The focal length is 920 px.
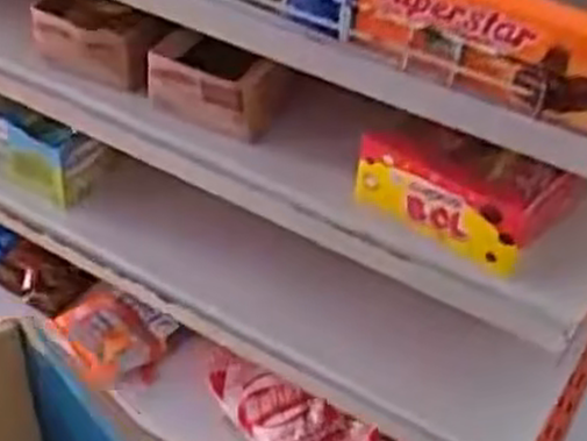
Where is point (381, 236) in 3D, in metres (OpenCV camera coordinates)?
(0.068, 0.013, 0.719)

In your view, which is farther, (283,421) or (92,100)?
(283,421)

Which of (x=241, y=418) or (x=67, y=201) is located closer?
(x=67, y=201)

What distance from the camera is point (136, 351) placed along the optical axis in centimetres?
118.6

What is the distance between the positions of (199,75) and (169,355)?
0.505 metres

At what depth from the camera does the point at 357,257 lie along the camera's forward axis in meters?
0.758

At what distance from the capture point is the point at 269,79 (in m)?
0.753

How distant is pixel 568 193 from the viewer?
714 mm

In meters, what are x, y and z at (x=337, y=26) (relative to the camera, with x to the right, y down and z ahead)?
(0.030, -0.132, 0.629)

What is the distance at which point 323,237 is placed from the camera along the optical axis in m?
0.761

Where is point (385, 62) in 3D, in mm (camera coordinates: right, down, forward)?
(61, -106, 620)

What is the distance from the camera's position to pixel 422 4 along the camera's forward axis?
0.584 m

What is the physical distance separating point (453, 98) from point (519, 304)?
6.61 inches

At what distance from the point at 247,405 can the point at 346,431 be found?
0.424 ft

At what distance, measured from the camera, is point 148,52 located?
2.550 feet

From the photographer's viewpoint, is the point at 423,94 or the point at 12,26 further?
the point at 12,26

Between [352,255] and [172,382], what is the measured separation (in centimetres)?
47.1

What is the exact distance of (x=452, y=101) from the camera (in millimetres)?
618

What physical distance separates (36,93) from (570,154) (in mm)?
506

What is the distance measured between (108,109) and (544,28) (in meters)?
0.422

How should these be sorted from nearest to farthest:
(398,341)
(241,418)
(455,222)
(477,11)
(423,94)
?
(477,11)
(423,94)
(455,222)
(398,341)
(241,418)

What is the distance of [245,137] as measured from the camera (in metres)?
0.808

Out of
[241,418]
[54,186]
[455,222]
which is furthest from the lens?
[241,418]
